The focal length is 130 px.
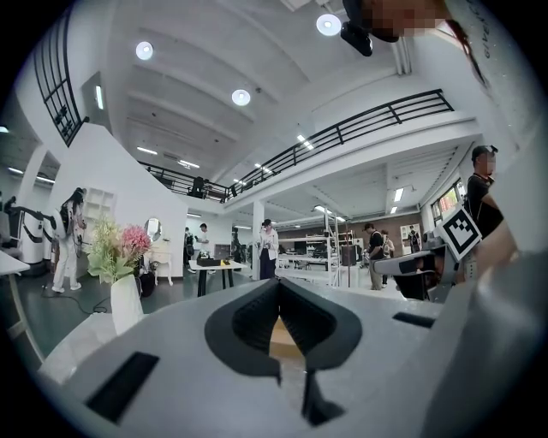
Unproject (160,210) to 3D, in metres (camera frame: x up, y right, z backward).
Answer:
(0.159, -2.636, -2.411)

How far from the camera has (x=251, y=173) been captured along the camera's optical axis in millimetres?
4285

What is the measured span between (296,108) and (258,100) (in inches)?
49.93

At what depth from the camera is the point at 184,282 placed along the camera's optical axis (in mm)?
2383

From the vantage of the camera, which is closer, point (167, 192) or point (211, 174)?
point (167, 192)

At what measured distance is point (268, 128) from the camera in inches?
157.53

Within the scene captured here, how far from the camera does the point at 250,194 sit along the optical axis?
12.468 ft

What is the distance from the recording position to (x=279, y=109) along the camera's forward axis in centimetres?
351.2

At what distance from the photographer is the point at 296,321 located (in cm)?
7.6

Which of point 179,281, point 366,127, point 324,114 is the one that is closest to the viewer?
point 366,127

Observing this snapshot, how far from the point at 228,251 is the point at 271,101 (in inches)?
227.59

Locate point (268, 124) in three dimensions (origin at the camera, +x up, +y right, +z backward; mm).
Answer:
(3225, -226, -3937)

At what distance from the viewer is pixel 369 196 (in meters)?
3.751

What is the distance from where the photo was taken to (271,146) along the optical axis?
4478 millimetres

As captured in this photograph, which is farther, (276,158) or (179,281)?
(276,158)

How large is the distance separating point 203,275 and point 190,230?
11.456 feet

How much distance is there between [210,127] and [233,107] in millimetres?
1232
